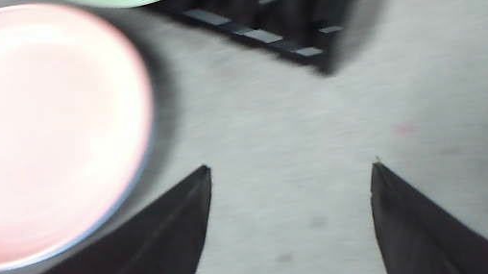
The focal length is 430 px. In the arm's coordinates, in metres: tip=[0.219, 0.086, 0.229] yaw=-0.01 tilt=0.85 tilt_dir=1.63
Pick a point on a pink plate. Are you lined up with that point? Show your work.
Pink plate: at (63, 92)
Spot straight below the gripper: (313, 251)
Offset right in the image ≈ -0.202 m
Offset up in the image ≈ 0.121 m
Image right, in the arm's axes = (cos(yaw), sin(yaw)) = (cos(-0.01), sin(-0.01)) = (1.000, -0.010)
Image up, in the arm's axes = (-sin(yaw), cos(yaw)) = (0.010, 1.000)
Move = offset right · image right + offset up · image up = -0.202 · (1.000, -0.010) + 0.121 · (0.010, 1.000) = (-0.201, 0.123) m
New position = tip + move = (0.219, 0.086) + (-0.201, 0.123) = (0.018, 0.209) m
Distance to move = √((-0.201)² + 0.123²) = 0.236 m
Lined up (within 0.02 m)? 0.236 ≥ 0.02, so no
